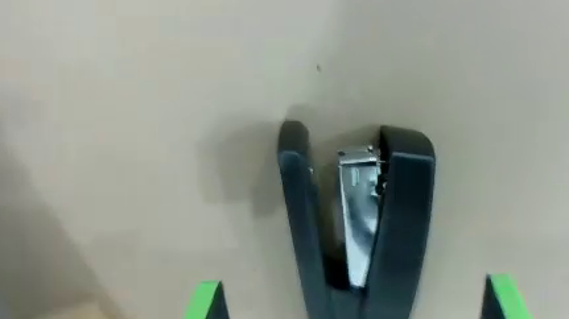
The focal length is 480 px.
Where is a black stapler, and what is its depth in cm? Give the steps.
Pixel: (358, 274)
Endpoints: (294, 251), (422, 259)
Apparent size = sqrt((422 - 294)^2 + (259 - 251)^2) = 128 px
Physical size ≈ 4.9 cm
Distance = focal length * physical size / apparent size = 480 * 4.9 / 128 = 18.4 cm
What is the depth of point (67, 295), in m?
0.221
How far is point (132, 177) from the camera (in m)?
0.194
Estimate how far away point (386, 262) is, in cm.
18.0
